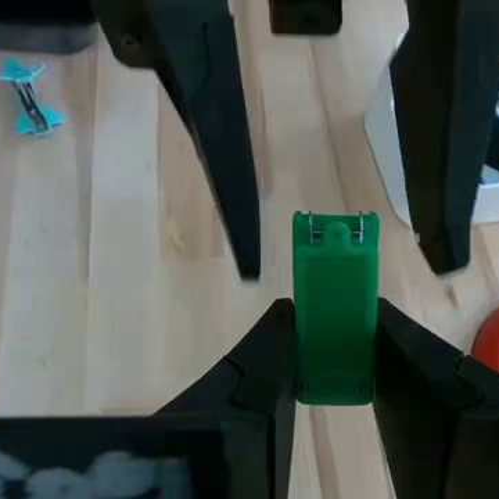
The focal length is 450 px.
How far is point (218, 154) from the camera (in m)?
0.092
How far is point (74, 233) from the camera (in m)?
0.294
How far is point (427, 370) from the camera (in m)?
0.074
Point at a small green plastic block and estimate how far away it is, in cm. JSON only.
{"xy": [333, 237], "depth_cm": 9.0}
